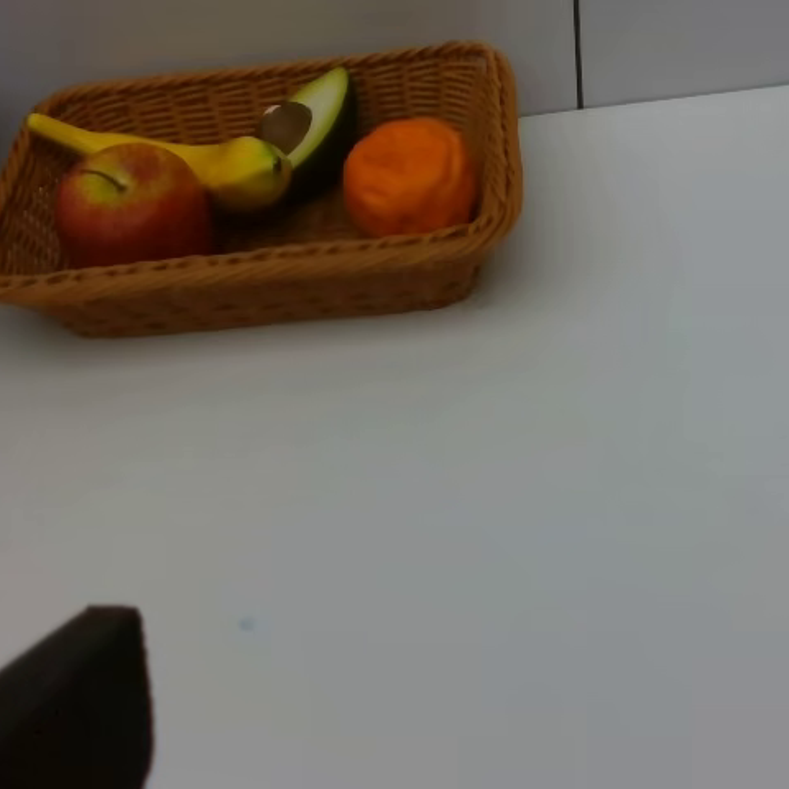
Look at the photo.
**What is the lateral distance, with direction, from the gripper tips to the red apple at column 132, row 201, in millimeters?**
My estimate is 178 millimeters to the left.

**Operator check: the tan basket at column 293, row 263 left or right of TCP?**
Left, no doubt.

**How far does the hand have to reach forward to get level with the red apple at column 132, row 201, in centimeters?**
About 40.5 centimeters.

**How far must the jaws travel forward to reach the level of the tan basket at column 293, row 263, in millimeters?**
Roughly 371 millimeters.

